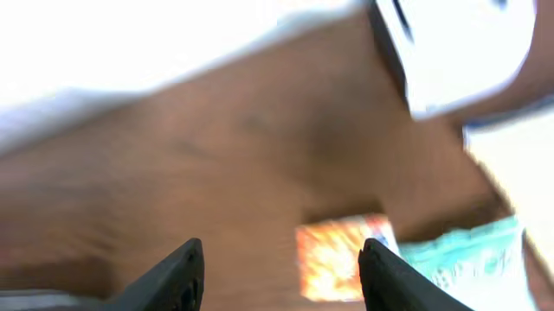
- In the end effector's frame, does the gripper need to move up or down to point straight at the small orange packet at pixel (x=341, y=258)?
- Down.
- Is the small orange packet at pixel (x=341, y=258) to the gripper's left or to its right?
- Right.
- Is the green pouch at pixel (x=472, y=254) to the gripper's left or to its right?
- Right.
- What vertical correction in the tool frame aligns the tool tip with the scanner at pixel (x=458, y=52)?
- Up 2.0 in.
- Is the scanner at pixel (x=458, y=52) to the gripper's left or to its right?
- Right.
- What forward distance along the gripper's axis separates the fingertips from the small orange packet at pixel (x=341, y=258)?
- 3.7 in.
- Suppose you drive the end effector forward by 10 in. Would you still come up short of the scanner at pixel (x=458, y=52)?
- No.
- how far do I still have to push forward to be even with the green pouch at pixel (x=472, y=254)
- 2.9 in.
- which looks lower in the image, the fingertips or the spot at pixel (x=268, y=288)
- The spot at pixel (x=268, y=288).
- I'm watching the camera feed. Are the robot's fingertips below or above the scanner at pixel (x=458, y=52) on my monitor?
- Below.
